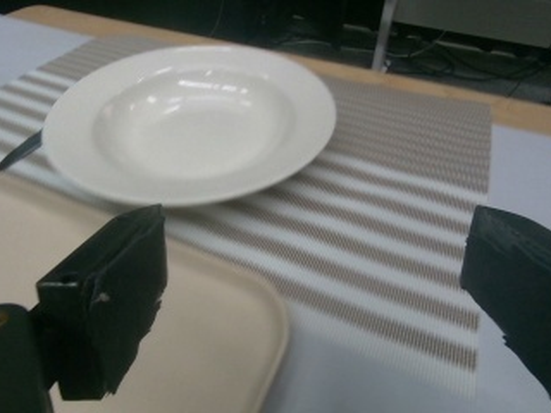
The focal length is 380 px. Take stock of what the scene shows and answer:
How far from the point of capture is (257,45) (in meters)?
1.796

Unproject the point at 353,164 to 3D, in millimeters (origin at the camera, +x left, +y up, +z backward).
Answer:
(-61, 33, -290)

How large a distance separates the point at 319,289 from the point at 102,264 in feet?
0.528

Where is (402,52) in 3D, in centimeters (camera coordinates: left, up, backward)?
(-63.0, 76.8, -185.2)

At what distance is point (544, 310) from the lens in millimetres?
67

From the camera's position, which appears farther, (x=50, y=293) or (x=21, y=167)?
(x=21, y=167)

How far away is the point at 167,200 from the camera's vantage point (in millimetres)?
212

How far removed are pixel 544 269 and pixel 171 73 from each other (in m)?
0.335

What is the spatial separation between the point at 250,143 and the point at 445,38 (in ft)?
6.581

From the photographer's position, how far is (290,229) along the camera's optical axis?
244mm

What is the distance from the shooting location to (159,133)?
303mm

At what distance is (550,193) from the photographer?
27.0 cm

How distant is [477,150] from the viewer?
0.305m

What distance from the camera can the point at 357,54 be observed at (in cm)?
186.6

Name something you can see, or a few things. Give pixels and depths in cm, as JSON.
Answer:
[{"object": "grey-and-white striped placemat", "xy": [393, 224], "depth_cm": 24.7}]

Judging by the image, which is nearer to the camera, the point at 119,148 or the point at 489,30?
the point at 119,148

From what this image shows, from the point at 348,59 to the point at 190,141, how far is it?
172.3cm

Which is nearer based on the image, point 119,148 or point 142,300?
point 142,300
